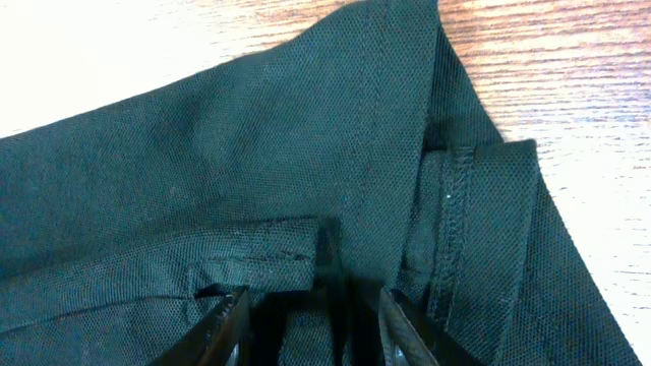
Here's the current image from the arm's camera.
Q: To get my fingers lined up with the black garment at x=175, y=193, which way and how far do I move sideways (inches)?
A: Something like 2.1 in to the left.
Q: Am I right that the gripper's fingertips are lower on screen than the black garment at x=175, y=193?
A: Yes.
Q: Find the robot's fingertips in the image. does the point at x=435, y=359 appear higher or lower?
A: The point at x=435, y=359 is lower in the image.
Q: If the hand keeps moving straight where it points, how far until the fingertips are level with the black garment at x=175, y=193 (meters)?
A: Roughly 0.036 m ahead of the tips.
